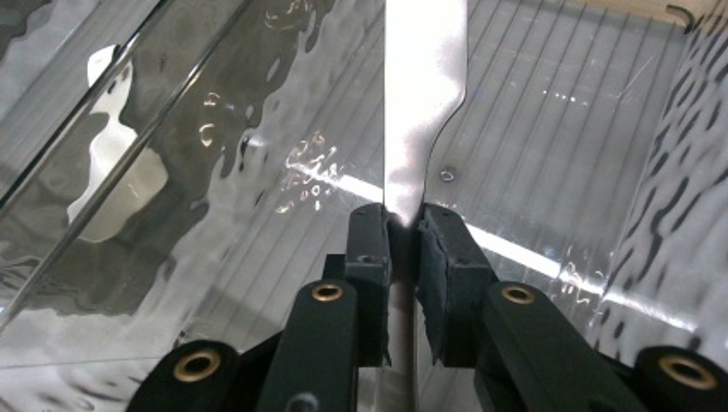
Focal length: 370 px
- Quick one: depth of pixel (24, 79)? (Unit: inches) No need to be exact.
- about 9 in
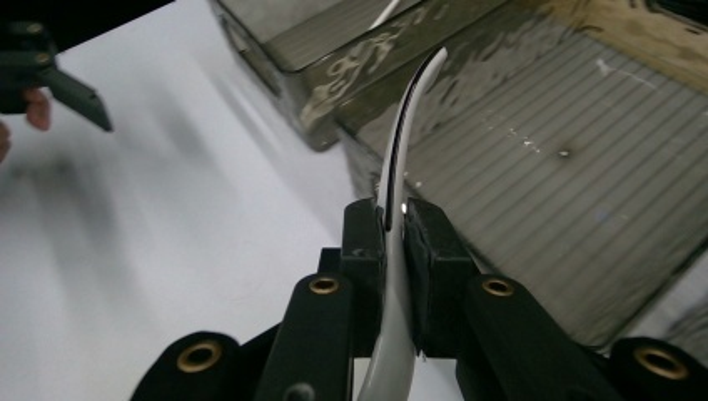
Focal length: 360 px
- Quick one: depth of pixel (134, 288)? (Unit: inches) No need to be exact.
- about 9 in
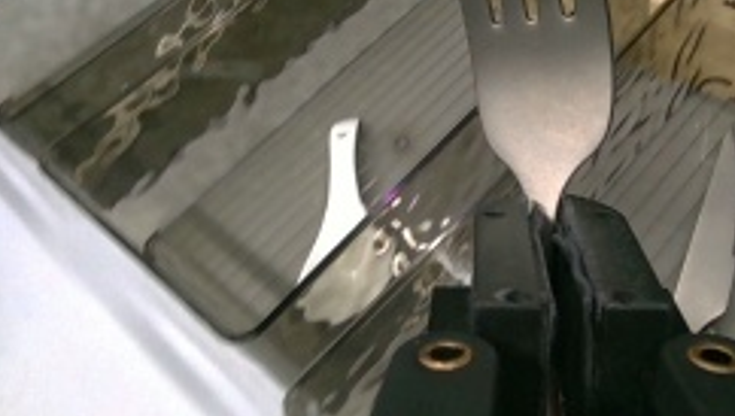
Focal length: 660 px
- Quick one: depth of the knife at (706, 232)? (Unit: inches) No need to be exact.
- about 10 in
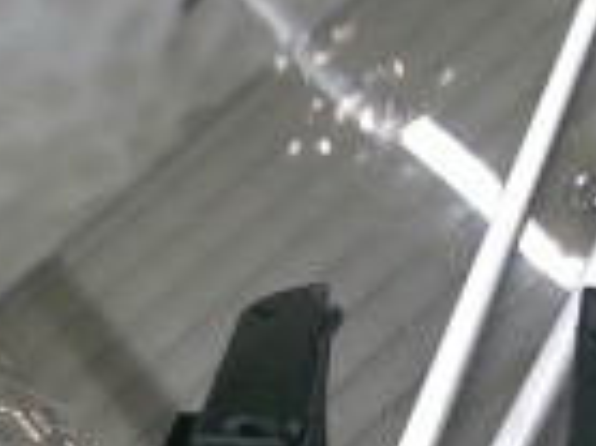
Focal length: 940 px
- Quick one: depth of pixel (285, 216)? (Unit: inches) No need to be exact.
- about 8 in
